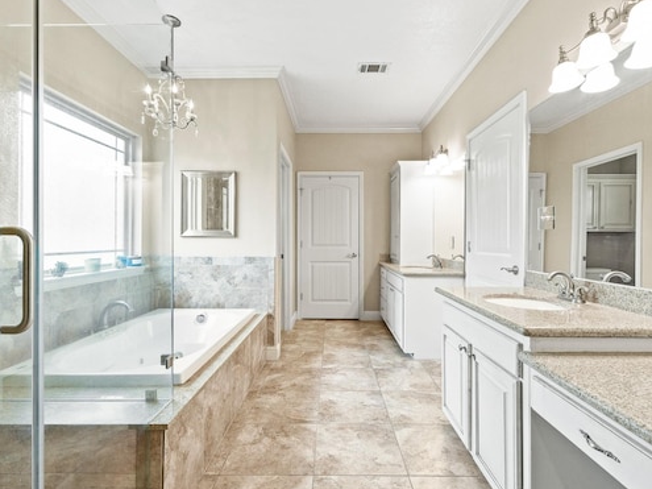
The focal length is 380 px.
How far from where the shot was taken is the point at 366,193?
5297mm

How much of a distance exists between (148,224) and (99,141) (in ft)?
1.40

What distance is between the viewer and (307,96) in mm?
4227

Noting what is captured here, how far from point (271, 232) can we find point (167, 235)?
1.58 metres

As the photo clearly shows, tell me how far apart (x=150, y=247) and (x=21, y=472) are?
96 cm

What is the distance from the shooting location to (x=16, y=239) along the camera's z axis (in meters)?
1.17

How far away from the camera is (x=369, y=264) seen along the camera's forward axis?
531cm

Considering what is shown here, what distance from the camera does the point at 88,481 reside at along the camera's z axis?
136 centimetres

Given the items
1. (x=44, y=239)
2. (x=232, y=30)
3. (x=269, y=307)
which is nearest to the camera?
(x=44, y=239)

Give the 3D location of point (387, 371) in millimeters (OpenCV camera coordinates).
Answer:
(531, 1088, 3296)

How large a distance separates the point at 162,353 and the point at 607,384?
5.64 ft

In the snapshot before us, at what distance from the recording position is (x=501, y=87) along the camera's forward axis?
276cm

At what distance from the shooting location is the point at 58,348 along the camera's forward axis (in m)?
1.31

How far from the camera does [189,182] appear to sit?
3.58 meters

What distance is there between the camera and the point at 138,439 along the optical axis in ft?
4.82

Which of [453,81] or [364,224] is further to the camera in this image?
[364,224]

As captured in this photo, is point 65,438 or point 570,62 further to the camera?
point 570,62

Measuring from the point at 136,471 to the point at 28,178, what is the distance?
1.11 meters

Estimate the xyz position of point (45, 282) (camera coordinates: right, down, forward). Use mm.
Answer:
(-895, 122, 1228)

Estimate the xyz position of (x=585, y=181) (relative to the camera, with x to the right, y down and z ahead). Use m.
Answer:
(1.22, -0.30, 1.81)

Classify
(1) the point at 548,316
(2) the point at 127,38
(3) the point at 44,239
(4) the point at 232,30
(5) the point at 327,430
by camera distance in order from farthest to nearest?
(4) the point at 232,30, (5) the point at 327,430, (2) the point at 127,38, (1) the point at 548,316, (3) the point at 44,239

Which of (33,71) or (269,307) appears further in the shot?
(269,307)

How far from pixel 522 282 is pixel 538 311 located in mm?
899
